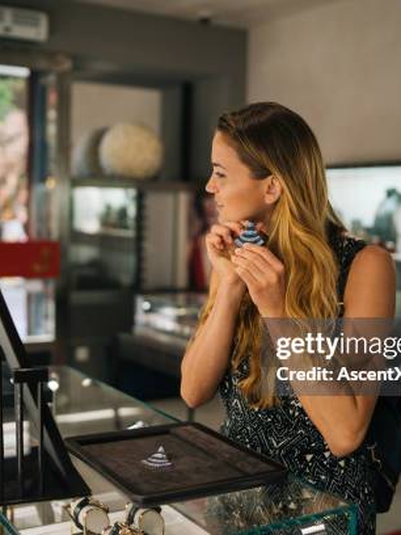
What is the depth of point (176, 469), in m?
1.343
